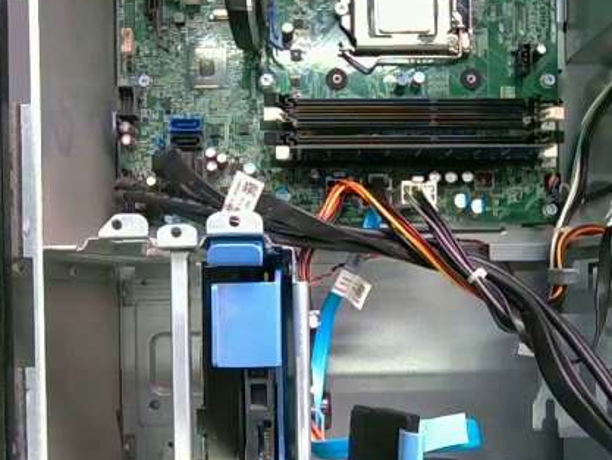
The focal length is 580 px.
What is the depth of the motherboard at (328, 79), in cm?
32.3
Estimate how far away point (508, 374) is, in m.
0.345
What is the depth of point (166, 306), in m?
0.335
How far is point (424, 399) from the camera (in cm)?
34.3
